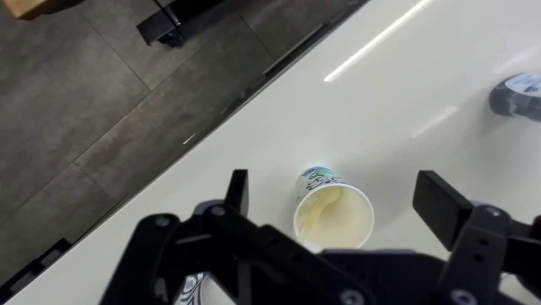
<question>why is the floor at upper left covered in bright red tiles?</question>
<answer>It isn't red, the floor tiles are dark grey.</answer>
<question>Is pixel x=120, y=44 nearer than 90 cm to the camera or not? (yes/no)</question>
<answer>No</answer>
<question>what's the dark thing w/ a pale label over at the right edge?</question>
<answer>It looks like a dark bottle, partly cut off by the frame.</answer>
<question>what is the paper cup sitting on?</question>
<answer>The cup is on the white tabletop.</answer>
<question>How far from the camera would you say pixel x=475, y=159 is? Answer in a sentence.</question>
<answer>Its depth is about 43.8 cm.</answer>
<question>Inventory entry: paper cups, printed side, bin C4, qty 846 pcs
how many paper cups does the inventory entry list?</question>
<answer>It lists 846 pcs.</answer>
